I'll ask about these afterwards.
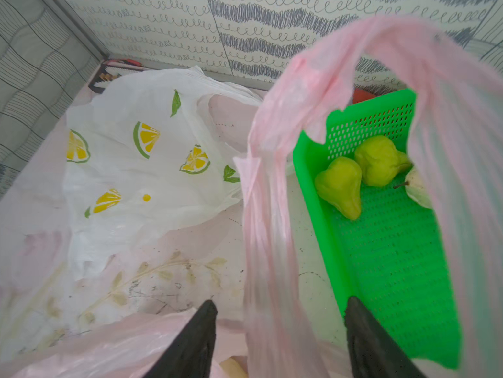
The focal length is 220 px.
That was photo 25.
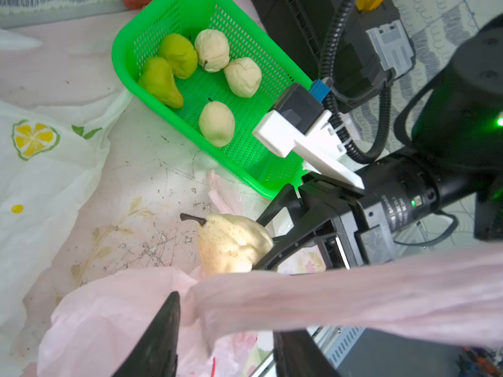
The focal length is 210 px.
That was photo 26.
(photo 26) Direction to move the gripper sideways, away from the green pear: right.
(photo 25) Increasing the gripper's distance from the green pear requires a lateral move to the left.
